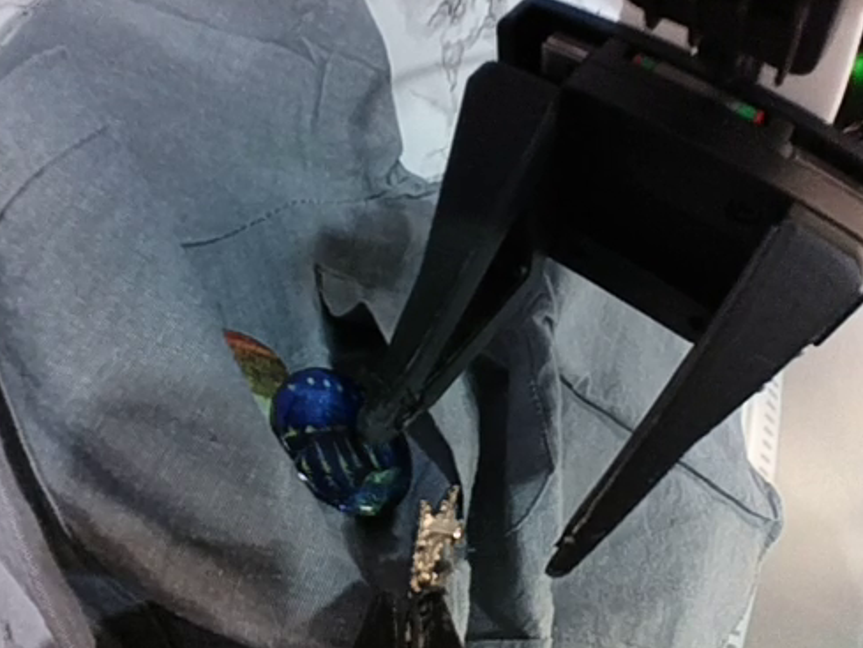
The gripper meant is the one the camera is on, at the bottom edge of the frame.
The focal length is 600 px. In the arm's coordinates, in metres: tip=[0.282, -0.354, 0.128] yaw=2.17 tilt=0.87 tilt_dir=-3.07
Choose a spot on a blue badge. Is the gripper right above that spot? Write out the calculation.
Blue badge: pixel (359, 477)
Spot straight below the gripper: (408, 619)
Gap right in the image ≈ 0.012 m (measured in the arm's xy plane; from this camera angle, the point appears left of the landing spot)
Gap up in the image ≈ 0.025 m
Image right, in the arm's axes = (cos(yaw), sin(yaw)) = (cos(2.17), sin(2.17)) = (-0.564, 0.826)
Image up, in the arm's axes = (-sin(yaw), cos(yaw)) = (-0.826, -0.564)
Move = gap right × image right + gap up × image up = 0.012 × (-0.564, 0.826) + 0.025 × (-0.826, -0.564) = (-0.027, -0.004) m
Goal = tip + move = (0.282, -0.354) + (-0.027, -0.004) = (0.255, -0.358) m
Distance to move = √((-0.027)² + (-0.004)²) = 0.027 m
Lined up (within 0.02 m)? 0.027 ≥ 0.02, so no
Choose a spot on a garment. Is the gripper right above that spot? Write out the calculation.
Garment: pixel (166, 172)
Spot straight below the gripper: (408, 619)
Gap right in the image ≈ -0.037 m
Gap up in the image ≈ 0.123 m
Image right, in the arm's axes = (cos(yaw), sin(yaw)) = (cos(2.17), sin(2.17)) = (-0.564, 0.826)
Image up, in the arm's axes = (-sin(yaw), cos(yaw)) = (-0.826, -0.564)
Move = gap right × image right + gap up × image up = -0.037 × (-0.564, 0.826) + 0.123 × (-0.826, -0.564) = (-0.081, -0.100) m
Goal = tip + move = (0.282, -0.354) + (-0.081, -0.100) = (0.201, -0.454) m
Distance to move = √((-0.081)² + (-0.100)²) = 0.129 m
Lined up (within 0.02 m)? 0.129 ≥ 0.02, so no
